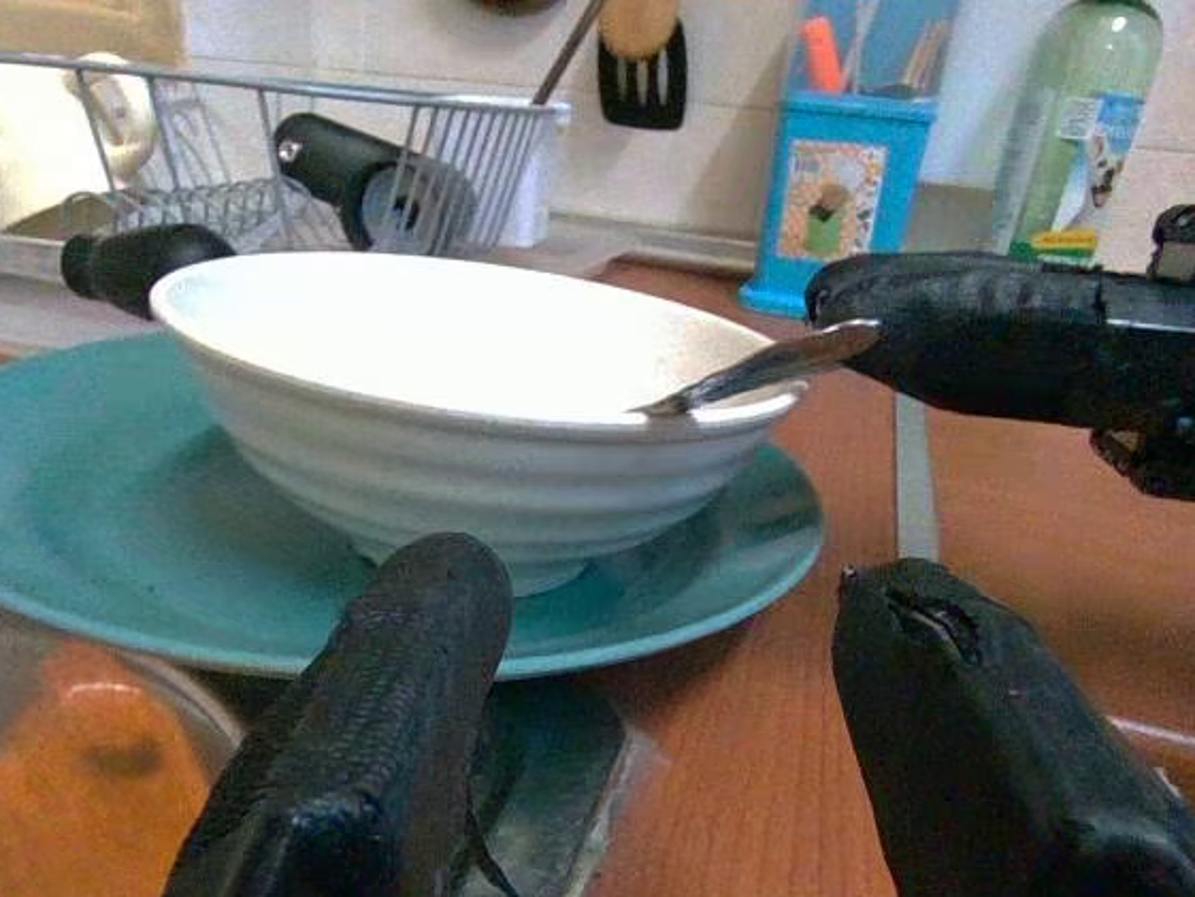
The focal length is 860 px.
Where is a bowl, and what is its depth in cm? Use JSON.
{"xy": [520, 382], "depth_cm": 28.8}
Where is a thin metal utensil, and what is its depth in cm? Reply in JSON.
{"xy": [789, 361], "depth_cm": 15.2}
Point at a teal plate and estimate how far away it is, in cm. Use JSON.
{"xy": [79, 491], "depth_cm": 20.9}
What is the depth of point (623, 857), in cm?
16.5
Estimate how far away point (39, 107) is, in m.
0.418
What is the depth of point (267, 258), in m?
0.248
